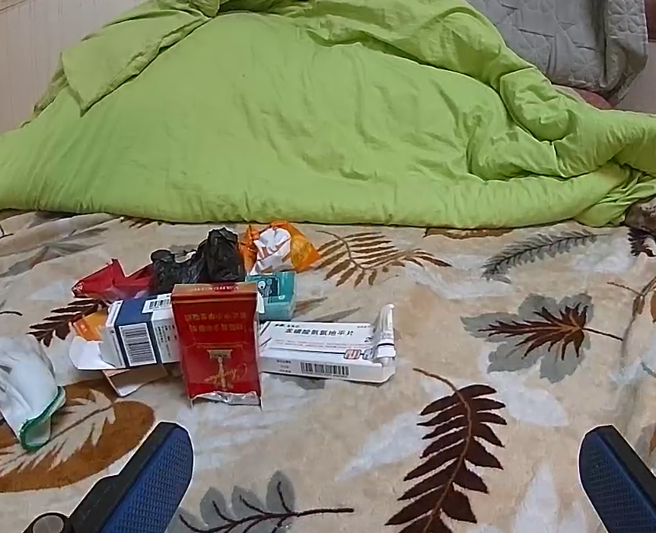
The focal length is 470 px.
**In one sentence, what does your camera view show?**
A cluster of small boxes and crumpled wrappers sits on a leaf-patterned blanket, with a green quilt behind it and my two gripper fingers at the lower edges.

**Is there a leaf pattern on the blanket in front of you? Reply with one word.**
Yes

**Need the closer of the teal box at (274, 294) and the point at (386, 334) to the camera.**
point at (386, 334)

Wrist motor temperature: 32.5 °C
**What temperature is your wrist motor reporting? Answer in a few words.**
32.5 °C

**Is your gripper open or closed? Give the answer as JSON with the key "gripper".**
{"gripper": "open"}

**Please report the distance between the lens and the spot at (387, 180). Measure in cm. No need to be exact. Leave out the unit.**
64

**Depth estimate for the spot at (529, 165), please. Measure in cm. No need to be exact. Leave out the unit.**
64

